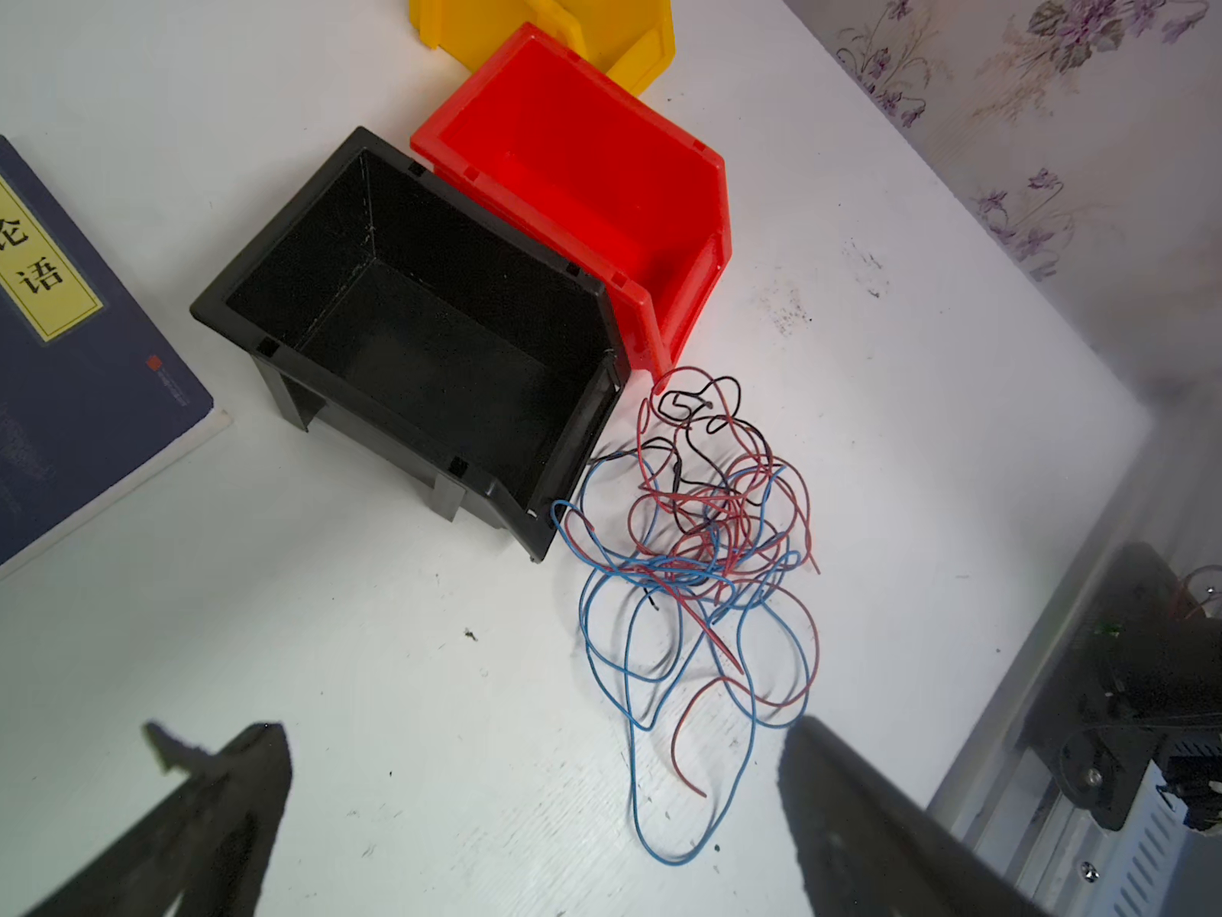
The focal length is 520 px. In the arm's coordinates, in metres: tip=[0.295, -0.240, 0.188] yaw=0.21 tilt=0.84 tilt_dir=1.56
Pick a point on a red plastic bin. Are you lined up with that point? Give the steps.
Red plastic bin: at (542, 138)
Spot straight below the gripper: (452, 684)
Error right in the image ≈ 0.041 m
Error up in the image ≈ 0.311 m
Image right, in the arm's axes = (cos(yaw), sin(yaw)) = (cos(0.21), sin(0.21)) = (0.978, 0.208)
Image up, in the arm's axes = (-sin(yaw), cos(yaw)) = (-0.208, 0.978)
Move = error right · image right + error up · image up = 0.041 · (0.978, 0.208) + 0.311 · (-0.208, 0.978) = (-0.025, 0.313) m
Target = tip + move = (0.295, -0.240) + (-0.025, 0.313) = (0.270, 0.073) m
Length of the move = √((-0.025)² + 0.313²) = 0.314 m
Lined up (within 0.02 m)? 0.314 ≥ 0.02, so no
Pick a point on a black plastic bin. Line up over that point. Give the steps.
Black plastic bin: at (420, 329)
Spot straight below the gripper: (452, 684)
Error right in the image ≈ -0.028 m
Error up in the image ≈ 0.183 m
Image right, in the arm's axes = (cos(yaw), sin(yaw)) = (cos(0.21), sin(0.21)) = (0.978, 0.208)
Image up, in the arm's axes = (-sin(yaw), cos(yaw)) = (-0.208, 0.978)
Move = error right · image right + error up · image up = -0.028 · (0.978, 0.208) + 0.183 · (-0.208, 0.978) = (-0.065, 0.173) m
Target = tip + move = (0.295, -0.240) + (-0.065, 0.173) = (0.230, -0.067) m
Length of the move = √((-0.065)² + 0.173²) = 0.185 m
Lined up before moving (within 0.02 m)? 0.185 ≥ 0.02, so no
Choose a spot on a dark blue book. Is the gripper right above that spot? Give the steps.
Dark blue book: at (8, 396)
Spot straight below the gripper: (452, 684)
Error right in the image ≈ -0.212 m
Error up in the image ≈ 0.120 m
Image right, in the arm's axes = (cos(yaw), sin(yaw)) = (cos(0.21), sin(0.21)) = (0.978, 0.208)
Image up, in the arm's axes = (-sin(yaw), cos(yaw)) = (-0.208, 0.978)
Move = error right · image right + error up · image up = -0.212 · (0.978, 0.208) + 0.120 · (-0.208, 0.978) = (-0.232, 0.073) m
Target = tip + move = (0.295, -0.240) + (-0.232, 0.073) = (0.063, -0.167) m
Length of the move = √((-0.232)² + 0.073²) = 0.243 m
Lined up (within 0.02 m)? 0.243 ≥ 0.02, so no
